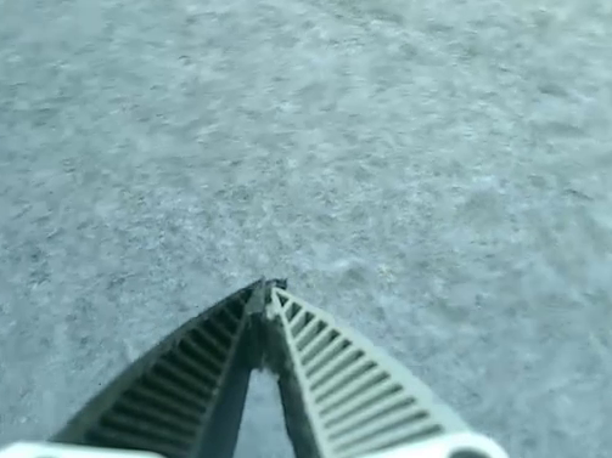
Question: Find the depth of pixel [99, 143].
Answer: around 20.9 centimeters

Question: Okay, pixel [31, 28] versus pixel [430, 199]: which one's closer to the camera?
Answer: pixel [430, 199]

Question: which of pixel [35, 45] and pixel [44, 284] does the camera see from farther away
Answer: pixel [35, 45]

Question: how far is it pixel [265, 11] to pixel [99, 143]
Answer: around 8.5 centimeters

Question: Checking: how far is pixel [226, 130] from my camera right now?
Answer: around 20.6 centimeters

Question: depth from camera for pixel [265, 11]
Answer: around 22.1 centimeters

